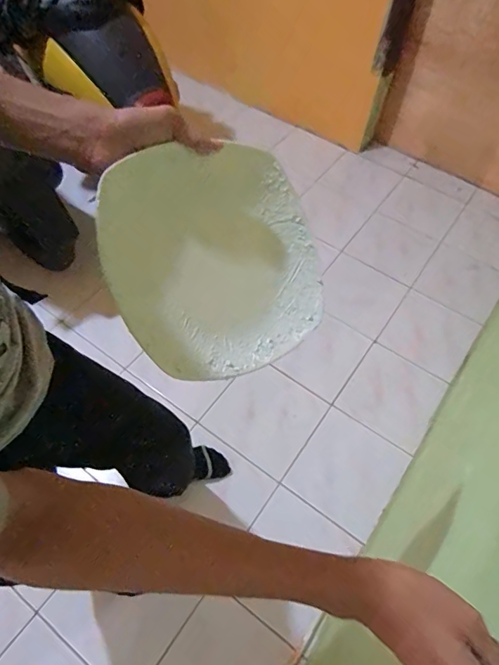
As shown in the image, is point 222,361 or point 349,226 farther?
point 349,226

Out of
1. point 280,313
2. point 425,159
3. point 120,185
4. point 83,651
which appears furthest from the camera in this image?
point 425,159

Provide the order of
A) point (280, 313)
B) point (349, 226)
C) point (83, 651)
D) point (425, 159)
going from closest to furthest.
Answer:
point (280, 313), point (83, 651), point (349, 226), point (425, 159)

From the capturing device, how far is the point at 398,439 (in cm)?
136.5

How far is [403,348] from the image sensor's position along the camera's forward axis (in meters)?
1.565

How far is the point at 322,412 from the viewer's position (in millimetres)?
1402

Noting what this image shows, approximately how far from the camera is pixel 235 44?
208.5 cm

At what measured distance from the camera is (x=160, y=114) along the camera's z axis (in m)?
0.411

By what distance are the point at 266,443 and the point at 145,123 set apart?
43.56 inches

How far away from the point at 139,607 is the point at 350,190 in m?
1.611

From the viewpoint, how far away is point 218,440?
1327 millimetres

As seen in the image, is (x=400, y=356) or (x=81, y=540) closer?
(x=81, y=540)

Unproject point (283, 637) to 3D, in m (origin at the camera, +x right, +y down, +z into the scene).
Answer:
(0.080, 0.716, 1.049)

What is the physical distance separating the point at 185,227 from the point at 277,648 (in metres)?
1.036

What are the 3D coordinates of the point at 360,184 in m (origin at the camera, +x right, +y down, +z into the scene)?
(0.463, -0.615, 1.856)

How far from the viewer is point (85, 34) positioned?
132.9 cm

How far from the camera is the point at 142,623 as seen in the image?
3.538 feet

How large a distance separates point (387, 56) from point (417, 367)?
4.063 feet

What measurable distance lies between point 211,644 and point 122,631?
21.4 cm

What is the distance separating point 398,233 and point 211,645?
1.507 meters

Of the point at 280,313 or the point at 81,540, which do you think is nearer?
the point at 81,540

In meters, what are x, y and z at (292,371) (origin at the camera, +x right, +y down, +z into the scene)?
(0.142, 0.128, 1.469)

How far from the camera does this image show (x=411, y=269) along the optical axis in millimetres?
1714
